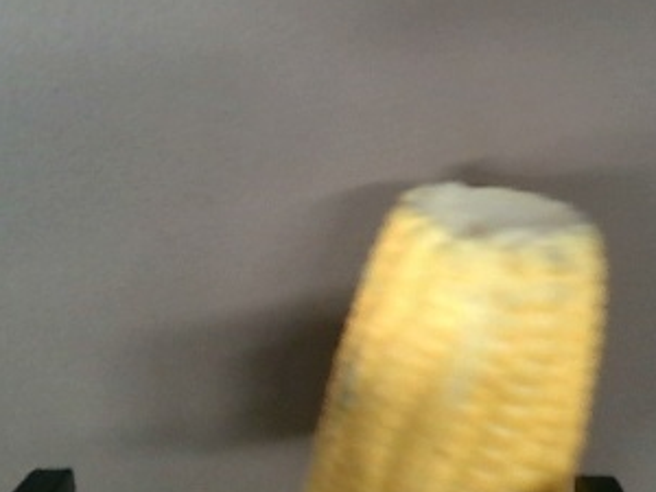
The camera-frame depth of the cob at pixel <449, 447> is 0.138 metres.
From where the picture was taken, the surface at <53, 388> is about 0.187 metres away.
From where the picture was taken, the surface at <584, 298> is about 0.133 metres away.
